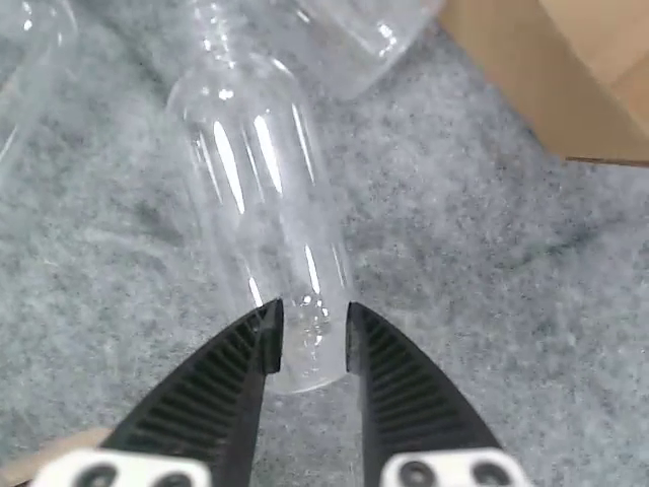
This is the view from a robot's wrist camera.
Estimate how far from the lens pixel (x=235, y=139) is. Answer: approx. 6.3 inches
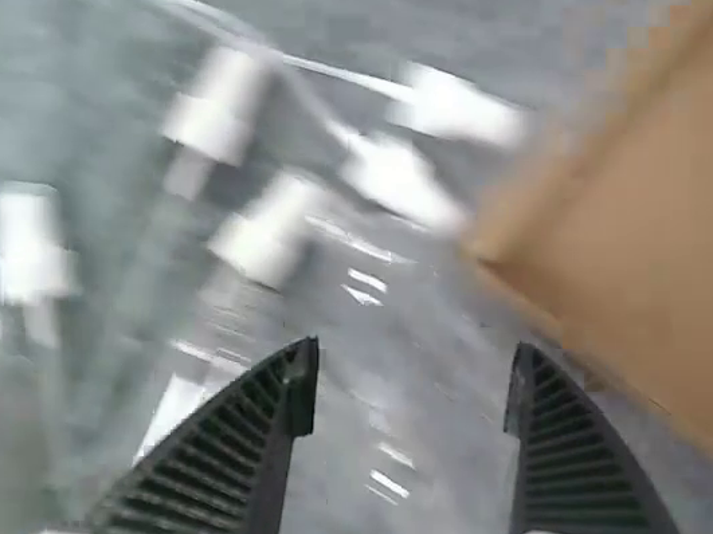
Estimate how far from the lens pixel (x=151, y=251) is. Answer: approx. 9.8 inches
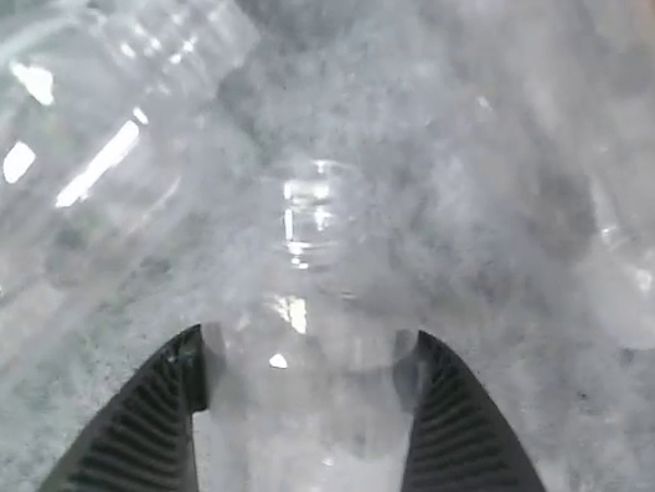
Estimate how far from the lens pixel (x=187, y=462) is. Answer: approx. 3.7 inches
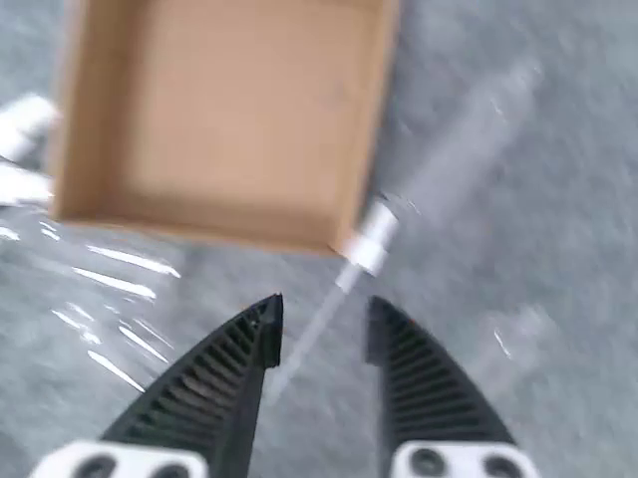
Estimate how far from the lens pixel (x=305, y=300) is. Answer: approx. 11.2 inches
